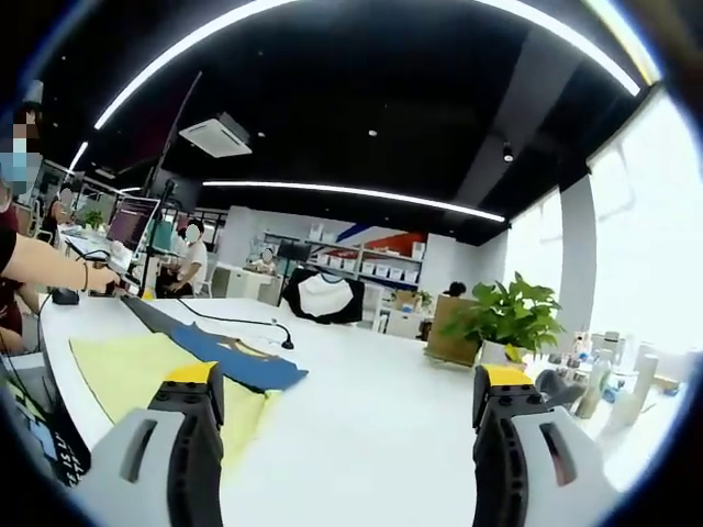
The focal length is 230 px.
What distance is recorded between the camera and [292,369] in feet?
1.54

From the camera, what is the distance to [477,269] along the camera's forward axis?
16.246 ft

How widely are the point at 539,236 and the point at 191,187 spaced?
4.51 metres

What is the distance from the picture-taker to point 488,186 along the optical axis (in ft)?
9.57

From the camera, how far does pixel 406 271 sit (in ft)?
17.00

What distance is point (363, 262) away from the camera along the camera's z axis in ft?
17.62

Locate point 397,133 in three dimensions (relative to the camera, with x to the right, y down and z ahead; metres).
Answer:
(0.580, -1.575, 2.471)

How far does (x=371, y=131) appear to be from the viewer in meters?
2.23

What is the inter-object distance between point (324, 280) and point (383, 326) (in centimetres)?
174.9

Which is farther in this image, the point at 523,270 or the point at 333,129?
the point at 523,270

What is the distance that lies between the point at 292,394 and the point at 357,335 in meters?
0.68

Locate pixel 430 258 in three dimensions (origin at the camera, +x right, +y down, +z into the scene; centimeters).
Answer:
(187.6, -9.0, 517.7)

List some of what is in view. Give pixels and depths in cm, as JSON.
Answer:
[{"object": "potted plant", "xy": [500, 318], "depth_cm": 58.4}]

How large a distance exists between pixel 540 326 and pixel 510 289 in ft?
0.56

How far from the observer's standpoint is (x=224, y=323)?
680 mm

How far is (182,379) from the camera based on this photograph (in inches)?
2.93

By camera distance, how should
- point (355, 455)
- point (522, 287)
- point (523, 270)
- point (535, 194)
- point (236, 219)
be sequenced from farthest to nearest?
point (236, 219), point (523, 270), point (535, 194), point (522, 287), point (355, 455)

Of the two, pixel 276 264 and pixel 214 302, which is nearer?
pixel 214 302
